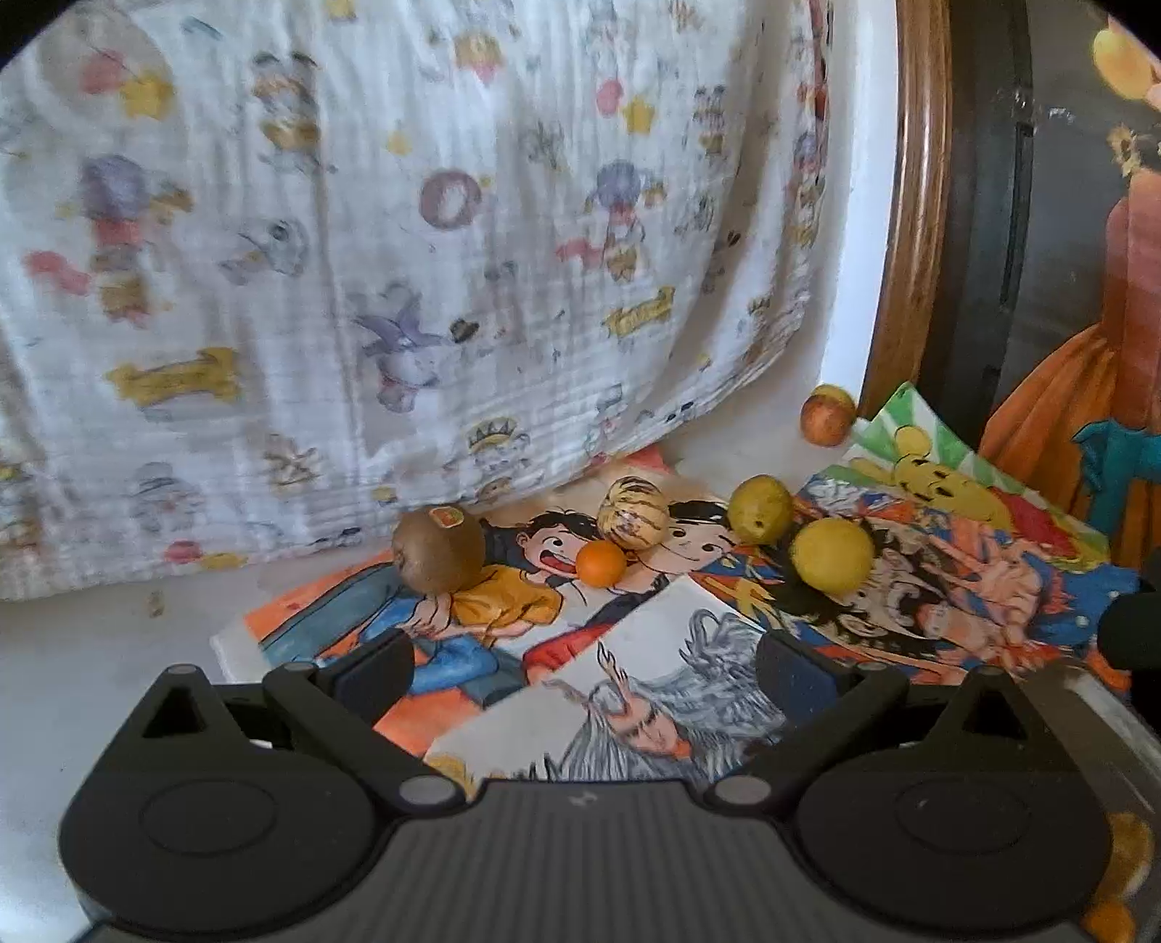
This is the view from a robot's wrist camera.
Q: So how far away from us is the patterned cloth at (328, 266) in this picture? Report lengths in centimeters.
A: 23.0
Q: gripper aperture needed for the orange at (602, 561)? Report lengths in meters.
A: 0.033
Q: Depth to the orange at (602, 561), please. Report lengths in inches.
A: 13.9
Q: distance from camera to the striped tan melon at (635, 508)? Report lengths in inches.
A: 14.8
